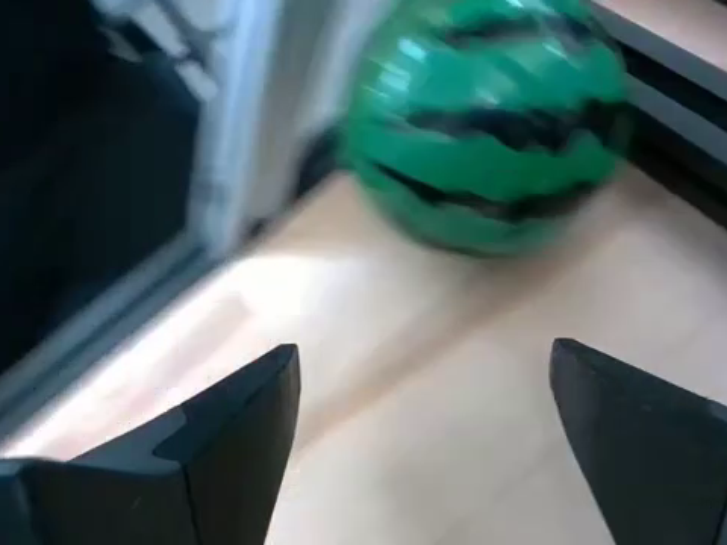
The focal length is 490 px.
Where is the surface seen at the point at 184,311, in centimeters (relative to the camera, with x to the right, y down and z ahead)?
(-5.9, 1.3, 16.2)

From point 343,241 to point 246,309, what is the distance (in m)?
0.037

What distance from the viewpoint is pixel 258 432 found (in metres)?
0.080

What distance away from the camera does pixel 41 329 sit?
1.796 feet

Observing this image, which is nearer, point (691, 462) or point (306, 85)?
point (691, 462)

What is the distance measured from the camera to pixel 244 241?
0.165 m

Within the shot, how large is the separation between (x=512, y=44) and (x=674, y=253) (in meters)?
0.066

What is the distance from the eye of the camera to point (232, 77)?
0.133m

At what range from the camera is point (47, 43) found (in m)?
0.477

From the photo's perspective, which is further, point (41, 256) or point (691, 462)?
point (41, 256)

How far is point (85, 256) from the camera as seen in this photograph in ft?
1.703

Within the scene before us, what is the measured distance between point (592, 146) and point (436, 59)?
0.036 m

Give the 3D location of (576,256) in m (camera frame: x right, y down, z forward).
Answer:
(0.055, -0.004, 0.125)

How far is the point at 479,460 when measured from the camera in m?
0.114

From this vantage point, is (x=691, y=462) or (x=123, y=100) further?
(x=123, y=100)

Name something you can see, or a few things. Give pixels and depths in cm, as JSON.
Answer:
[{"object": "striped green toy watermelon ball", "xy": [491, 141], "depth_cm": 9.3}]

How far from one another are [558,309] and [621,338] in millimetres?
16

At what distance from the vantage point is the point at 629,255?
0.395 ft
